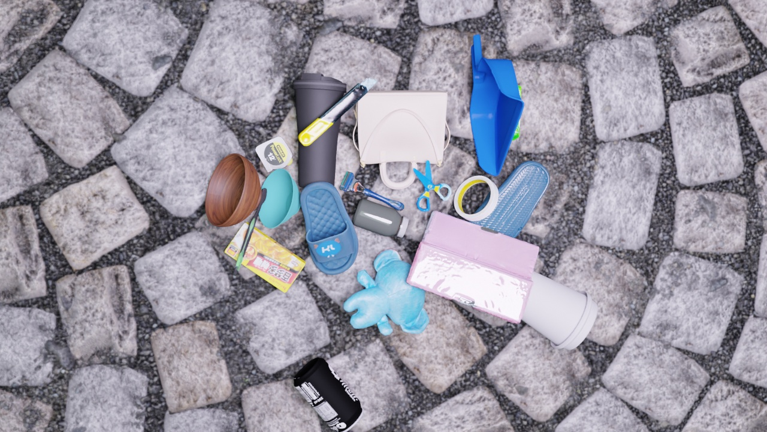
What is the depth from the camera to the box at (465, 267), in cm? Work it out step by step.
Edges: (417, 247), (531, 288)
True size across the line of sight ≈ 23.6 cm
Apparent size = √((531 - 417)² + (288 - 247)²) = 121 px
Focal length ≈ 550 px
Depth = focal length · true size / apparent size = 550 · 23.6 / 121 = 107.3 cm
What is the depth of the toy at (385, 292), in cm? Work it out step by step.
Edges: (385, 249), (385, 335)
True size across the line of sight ≈ 17.5 cm
Apparent size = 335 - 249 = 86 px
Depth = focal length · true size / apparent size = 550 · 17.5 / 86 = 111.9 cm
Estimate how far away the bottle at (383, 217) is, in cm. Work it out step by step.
Edges: (355, 210), (406, 229)
True size across the line of sight ≈ 11.1 cm
Apparent size = √((406 - 355)² + (229 - 210)²) = 54 px
Depth = focal length · true size / apparent size = 550 · 11.1 / 54 = 113.1 cm
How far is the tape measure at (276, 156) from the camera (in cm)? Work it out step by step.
Edges: (261, 161), (289, 147)
True size across the line of sight ≈ 6.4 cm
Apparent size = √((289 - 261)² + (161 - 147)²) = 31 px
Depth = focal length · true size / apparent size = 550 · 6.4 / 31 = 113.5 cm
